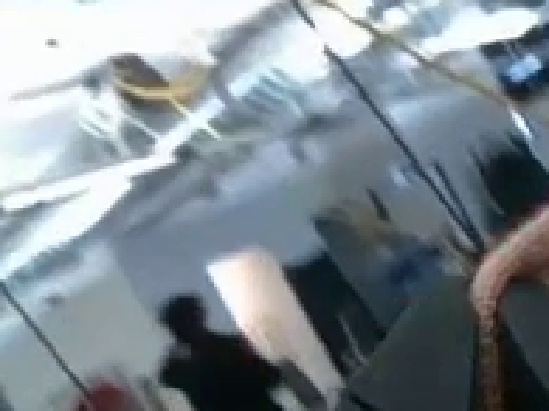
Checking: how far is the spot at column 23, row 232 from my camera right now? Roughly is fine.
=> 443 cm
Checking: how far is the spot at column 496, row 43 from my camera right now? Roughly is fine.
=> 451 cm
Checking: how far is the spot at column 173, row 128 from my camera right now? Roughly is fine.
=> 446 cm
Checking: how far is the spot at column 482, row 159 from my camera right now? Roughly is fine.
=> 452 cm
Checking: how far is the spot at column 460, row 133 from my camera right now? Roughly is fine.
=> 455 cm
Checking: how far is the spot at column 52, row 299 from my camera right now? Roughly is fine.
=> 433 cm
